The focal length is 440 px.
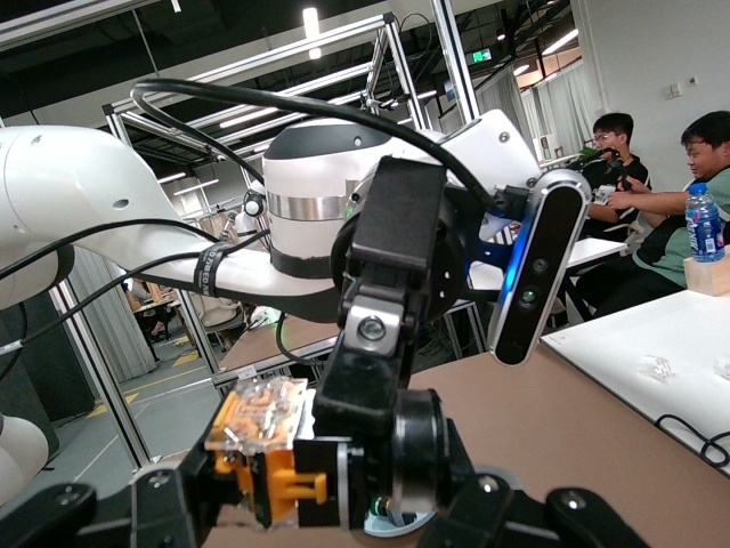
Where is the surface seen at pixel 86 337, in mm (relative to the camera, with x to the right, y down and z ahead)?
(-747, 163, 1160)

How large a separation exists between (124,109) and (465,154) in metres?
2.090

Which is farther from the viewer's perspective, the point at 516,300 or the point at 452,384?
the point at 452,384

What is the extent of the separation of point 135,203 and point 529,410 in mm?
868

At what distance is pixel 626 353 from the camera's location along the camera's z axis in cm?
105.9

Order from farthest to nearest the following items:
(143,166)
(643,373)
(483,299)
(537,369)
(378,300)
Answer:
(537,369) → (643,373) → (143,166) → (483,299) → (378,300)

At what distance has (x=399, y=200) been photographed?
18.3 centimetres

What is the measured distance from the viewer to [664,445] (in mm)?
735

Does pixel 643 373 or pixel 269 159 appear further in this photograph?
pixel 643 373

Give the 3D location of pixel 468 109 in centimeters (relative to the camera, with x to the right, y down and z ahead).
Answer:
(26.4, -43.8, 115.6)

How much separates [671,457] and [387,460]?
0.792 metres

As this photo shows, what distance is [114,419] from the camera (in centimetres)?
121.1

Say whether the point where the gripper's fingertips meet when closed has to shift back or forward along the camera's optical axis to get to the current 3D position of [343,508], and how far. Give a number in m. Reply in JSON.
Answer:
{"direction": "back", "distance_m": 0.043}

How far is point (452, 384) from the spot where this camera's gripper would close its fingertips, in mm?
1063

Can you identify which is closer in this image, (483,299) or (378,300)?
(378,300)

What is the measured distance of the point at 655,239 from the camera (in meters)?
2.020

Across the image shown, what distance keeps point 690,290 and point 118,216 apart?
1.471 m

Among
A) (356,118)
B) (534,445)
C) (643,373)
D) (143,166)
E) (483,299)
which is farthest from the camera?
(643,373)

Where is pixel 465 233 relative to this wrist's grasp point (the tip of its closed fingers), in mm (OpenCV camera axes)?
(62, -82, 65)

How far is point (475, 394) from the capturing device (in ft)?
3.558

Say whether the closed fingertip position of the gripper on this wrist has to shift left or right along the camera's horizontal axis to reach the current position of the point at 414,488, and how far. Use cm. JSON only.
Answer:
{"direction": "right", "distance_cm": 2.4}

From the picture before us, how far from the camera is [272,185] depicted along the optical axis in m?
0.323

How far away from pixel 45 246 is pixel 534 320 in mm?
433

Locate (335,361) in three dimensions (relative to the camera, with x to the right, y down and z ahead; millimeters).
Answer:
(-10, 28, 144)

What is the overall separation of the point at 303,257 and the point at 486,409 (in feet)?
2.644

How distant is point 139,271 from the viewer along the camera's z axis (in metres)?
0.391

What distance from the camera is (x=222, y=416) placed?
5.15 inches
